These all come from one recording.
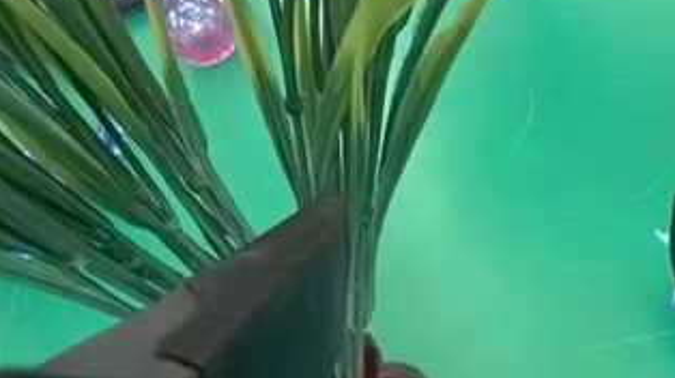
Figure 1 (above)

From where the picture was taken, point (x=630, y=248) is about 0.32 m away.
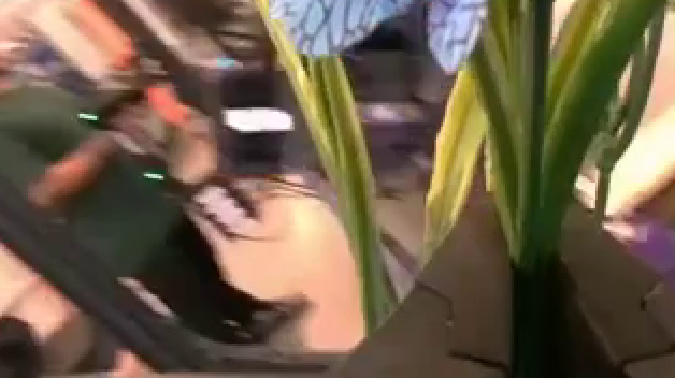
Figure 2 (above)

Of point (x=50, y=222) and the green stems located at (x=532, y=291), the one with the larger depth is point (x=50, y=222).
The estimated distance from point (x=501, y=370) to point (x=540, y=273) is 0.03 m.
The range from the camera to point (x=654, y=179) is 0.78 m.
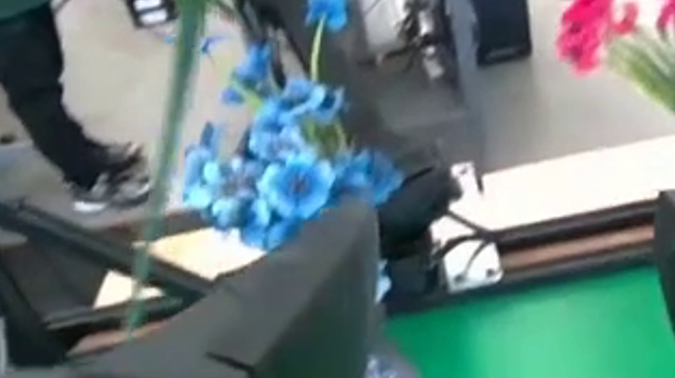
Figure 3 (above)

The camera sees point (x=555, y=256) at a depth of 0.66 m.
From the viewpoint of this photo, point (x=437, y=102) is 2.33 m away.
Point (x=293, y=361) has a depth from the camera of 0.07 m.
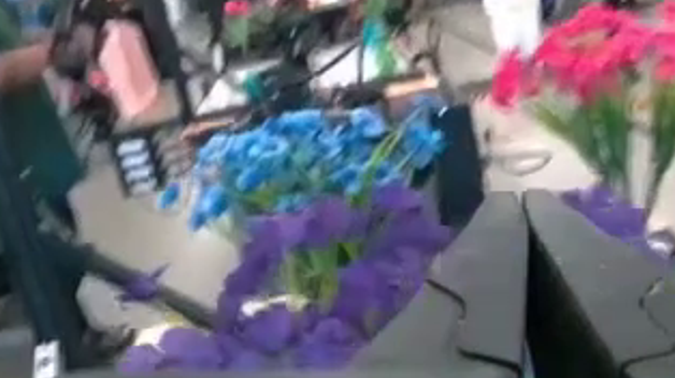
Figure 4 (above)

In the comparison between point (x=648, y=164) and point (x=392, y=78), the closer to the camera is point (x=648, y=164).
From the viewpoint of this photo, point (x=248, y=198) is 0.68 m away.
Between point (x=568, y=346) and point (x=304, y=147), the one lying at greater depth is point (x=304, y=147).
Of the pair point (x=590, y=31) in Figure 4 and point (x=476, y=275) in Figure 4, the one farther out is point (x=590, y=31) in Figure 4.
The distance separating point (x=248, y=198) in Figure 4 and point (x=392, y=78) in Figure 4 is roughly 1.60 m.
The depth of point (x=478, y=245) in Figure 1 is 0.35 m.
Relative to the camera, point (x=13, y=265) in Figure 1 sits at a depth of 0.15 m.
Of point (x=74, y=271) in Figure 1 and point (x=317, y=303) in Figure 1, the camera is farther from point (x=74, y=271) in Figure 1.
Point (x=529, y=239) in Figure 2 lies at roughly 0.08 m from the camera.
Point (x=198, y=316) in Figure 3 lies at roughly 0.07 m from the camera.
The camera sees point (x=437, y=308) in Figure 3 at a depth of 0.67 m.
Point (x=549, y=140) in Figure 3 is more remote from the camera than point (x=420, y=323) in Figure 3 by 1.55 m.
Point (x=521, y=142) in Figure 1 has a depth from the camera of 0.39 m.
